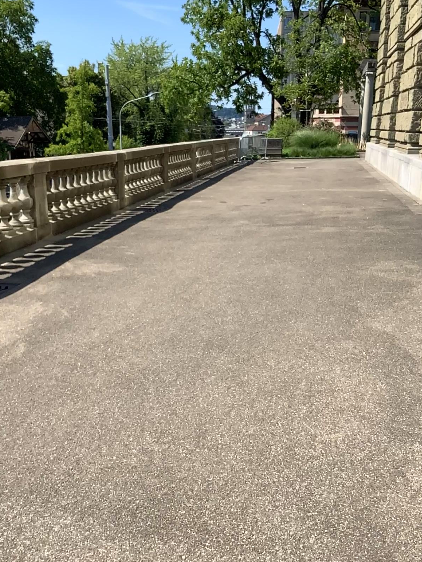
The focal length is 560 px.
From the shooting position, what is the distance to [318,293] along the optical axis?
4924 millimetres

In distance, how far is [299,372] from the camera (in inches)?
136

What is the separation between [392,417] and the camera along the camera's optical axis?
2933 millimetres

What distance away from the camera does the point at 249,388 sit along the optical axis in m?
3.29

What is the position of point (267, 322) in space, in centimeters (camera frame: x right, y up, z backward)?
(44, -32, -431)

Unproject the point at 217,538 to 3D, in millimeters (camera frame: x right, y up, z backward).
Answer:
(26, -962, -2137)

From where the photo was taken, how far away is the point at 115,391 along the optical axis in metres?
3.25

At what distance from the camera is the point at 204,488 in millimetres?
2422

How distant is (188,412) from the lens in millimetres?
3033

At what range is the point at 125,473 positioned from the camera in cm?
253

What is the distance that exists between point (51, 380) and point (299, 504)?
1.73m

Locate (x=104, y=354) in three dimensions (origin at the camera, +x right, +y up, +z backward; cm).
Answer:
(-71, -49, -376)

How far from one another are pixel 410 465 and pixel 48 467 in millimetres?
1624

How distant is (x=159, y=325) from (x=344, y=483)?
2148 mm

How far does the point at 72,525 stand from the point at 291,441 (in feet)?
3.55

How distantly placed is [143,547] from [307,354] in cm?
190

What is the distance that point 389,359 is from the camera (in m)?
3.60
